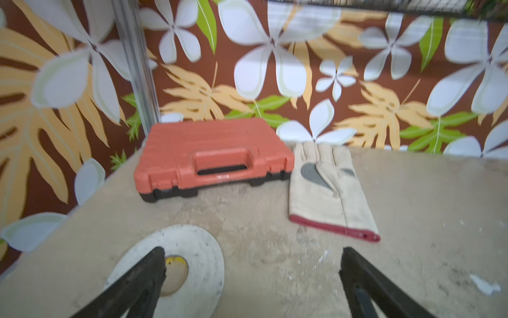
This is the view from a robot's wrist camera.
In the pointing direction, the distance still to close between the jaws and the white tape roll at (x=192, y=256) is 78 millimeters.
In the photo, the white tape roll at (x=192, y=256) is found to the left of the gripper.
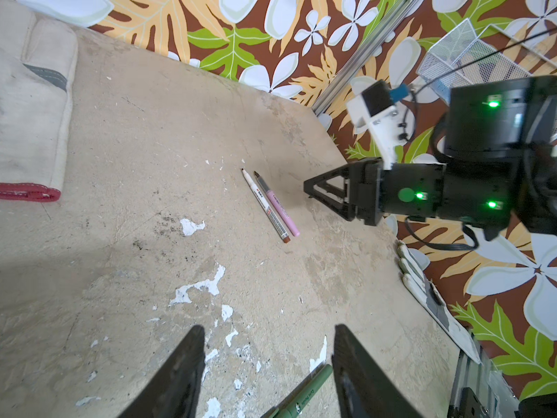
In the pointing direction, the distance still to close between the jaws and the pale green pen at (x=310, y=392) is 74 millimeters.
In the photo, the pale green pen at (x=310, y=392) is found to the right of the gripper.
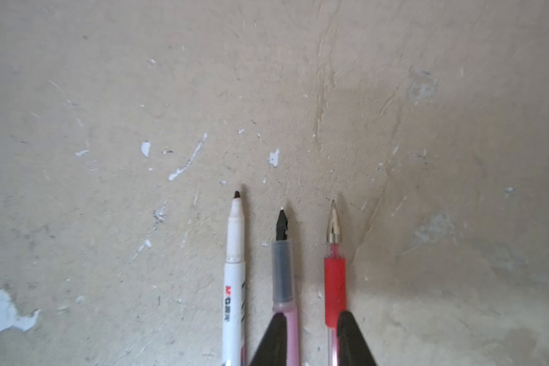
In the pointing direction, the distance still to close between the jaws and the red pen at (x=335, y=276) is 35 millimeters.
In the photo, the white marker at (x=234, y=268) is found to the left of the gripper.
